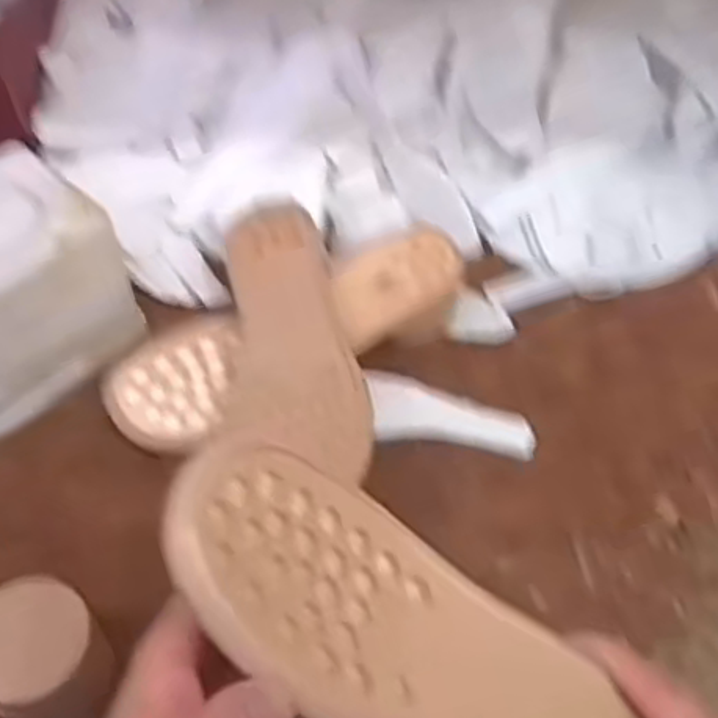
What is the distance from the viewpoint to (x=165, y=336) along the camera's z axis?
67.7cm

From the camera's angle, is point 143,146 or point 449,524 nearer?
point 449,524

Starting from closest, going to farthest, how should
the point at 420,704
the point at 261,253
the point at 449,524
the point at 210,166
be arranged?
the point at 420,704 → the point at 449,524 → the point at 261,253 → the point at 210,166

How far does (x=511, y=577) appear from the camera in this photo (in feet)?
1.894

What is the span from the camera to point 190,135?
2.429ft

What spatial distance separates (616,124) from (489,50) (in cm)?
11.6

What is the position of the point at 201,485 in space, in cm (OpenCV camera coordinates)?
(-5.4, 4.3, 33.2)

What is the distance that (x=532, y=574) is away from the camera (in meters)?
0.579

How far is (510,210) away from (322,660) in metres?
0.458

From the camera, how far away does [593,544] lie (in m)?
0.593

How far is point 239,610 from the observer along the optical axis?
1.067 feet

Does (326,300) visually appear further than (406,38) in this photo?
No

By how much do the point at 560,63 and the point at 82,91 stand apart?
1.189ft

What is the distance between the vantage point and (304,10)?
76.7 centimetres

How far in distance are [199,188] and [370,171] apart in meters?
0.129

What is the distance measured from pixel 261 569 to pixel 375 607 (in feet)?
0.188

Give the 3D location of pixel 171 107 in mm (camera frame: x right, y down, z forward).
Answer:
(-143, -191, 745)

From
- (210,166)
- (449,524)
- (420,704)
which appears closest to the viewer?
(420,704)

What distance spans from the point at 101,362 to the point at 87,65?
0.773ft

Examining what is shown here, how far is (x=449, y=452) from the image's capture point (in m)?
0.625

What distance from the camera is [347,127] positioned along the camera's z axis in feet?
2.459

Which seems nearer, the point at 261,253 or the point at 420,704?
the point at 420,704

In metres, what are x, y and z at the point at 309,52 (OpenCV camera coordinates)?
(-0.038, -0.236, 0.762)
